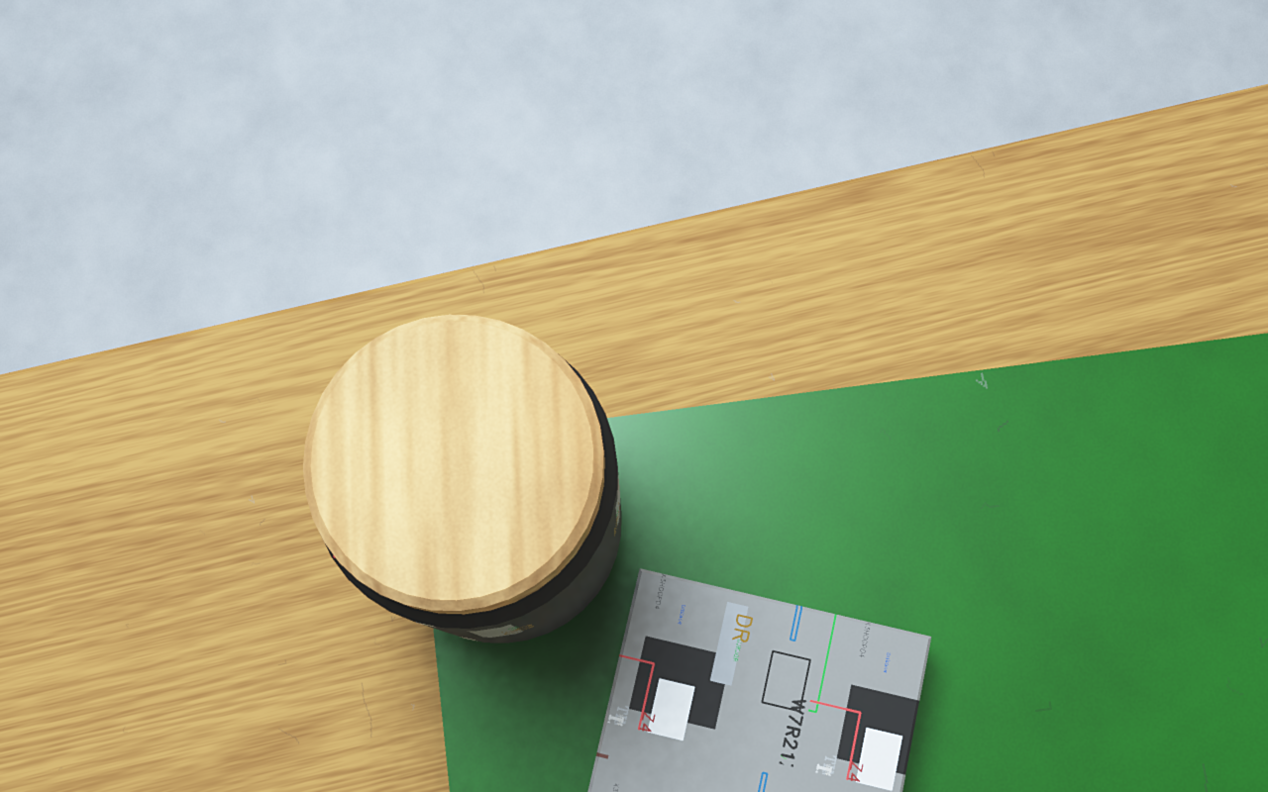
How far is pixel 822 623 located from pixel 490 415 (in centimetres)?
12.7

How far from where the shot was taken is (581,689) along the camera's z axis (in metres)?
0.39

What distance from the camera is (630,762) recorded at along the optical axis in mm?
361

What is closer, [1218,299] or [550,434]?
[550,434]

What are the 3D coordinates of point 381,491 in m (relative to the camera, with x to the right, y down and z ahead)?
(-0.050, 0.019, 0.282)

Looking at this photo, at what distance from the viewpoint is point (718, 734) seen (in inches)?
14.26

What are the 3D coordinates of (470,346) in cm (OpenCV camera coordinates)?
(-3.4, -1.0, 28.8)

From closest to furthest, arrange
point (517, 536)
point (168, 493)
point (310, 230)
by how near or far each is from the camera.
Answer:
1. point (517, 536)
2. point (168, 493)
3. point (310, 230)

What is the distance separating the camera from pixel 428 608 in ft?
0.92

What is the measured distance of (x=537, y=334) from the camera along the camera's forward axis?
1.339ft

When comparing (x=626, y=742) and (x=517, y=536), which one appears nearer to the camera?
(x=517, y=536)

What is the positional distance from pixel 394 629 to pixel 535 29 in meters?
0.79

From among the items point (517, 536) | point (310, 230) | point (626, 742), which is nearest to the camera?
point (517, 536)

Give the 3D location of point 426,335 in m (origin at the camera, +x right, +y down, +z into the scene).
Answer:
(-0.043, -0.012, 0.289)

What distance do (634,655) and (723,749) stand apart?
3.3 cm

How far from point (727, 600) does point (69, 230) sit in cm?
85.1

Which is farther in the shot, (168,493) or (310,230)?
(310,230)

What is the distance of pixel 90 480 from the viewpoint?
1.311 feet

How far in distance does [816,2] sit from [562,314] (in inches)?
30.32

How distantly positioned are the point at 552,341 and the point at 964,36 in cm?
79.3

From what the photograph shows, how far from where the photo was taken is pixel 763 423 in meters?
0.40

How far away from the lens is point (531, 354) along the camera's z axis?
28.8cm

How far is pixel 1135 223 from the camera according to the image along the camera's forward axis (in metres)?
0.41
